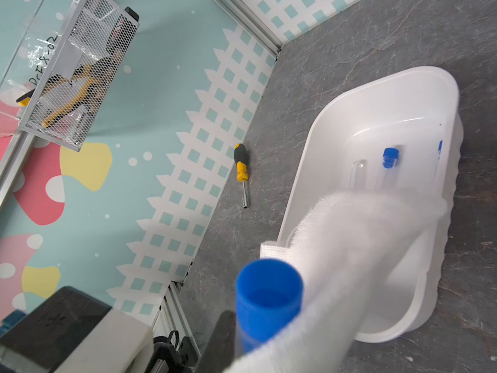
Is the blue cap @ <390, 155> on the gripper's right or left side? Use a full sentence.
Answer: In the photo, the blue cap @ <390, 155> is found to the right of the gripper.
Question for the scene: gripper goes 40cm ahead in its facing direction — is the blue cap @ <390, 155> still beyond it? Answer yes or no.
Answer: no
